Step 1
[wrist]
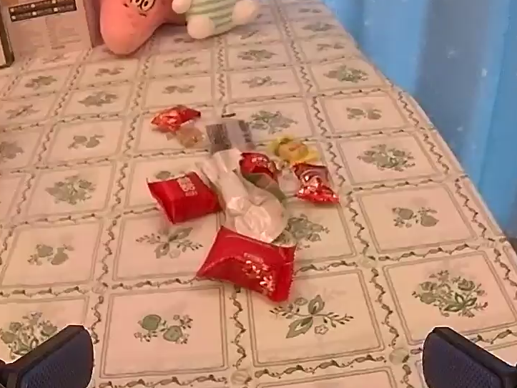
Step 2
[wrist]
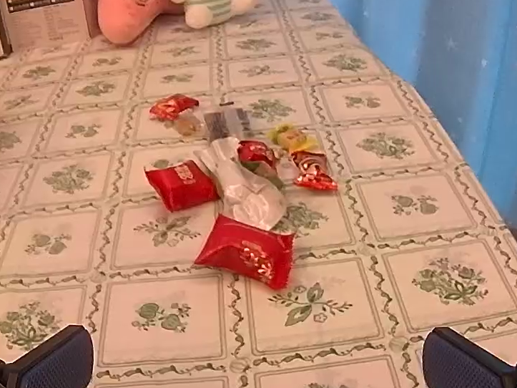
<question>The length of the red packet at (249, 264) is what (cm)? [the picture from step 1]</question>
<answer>6 centimeters.</answer>
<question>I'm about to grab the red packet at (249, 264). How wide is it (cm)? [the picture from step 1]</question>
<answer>4 centimeters.</answer>
